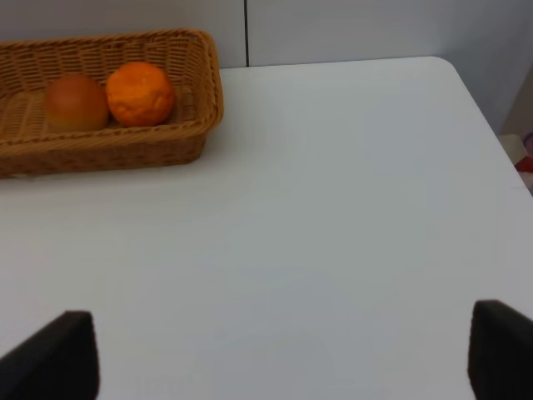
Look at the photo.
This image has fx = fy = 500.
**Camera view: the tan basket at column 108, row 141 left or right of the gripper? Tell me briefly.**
The tan basket is positioned to the gripper's left.

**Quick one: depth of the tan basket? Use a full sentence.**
In this image, the depth of the tan basket is roughly 18.3 inches.

